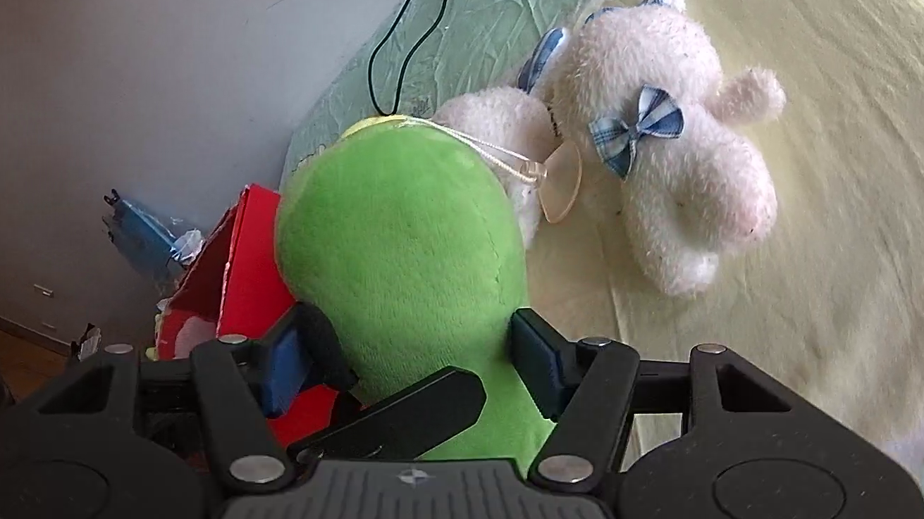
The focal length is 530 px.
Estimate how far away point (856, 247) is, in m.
0.139
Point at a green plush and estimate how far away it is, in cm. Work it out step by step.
Position in the image: (399, 237)
Edge pixels: (346, 356), (522, 248)
Span in pixels = √((522 − 346)² + (356 − 248)²) = 206 px
Actual span ≈ 5.2 cm
Depth = focal length × actual span ÷ span in pixels = 530 × 5.2 ÷ 206 = 13.4 cm
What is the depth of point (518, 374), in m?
0.129
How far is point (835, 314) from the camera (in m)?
0.139
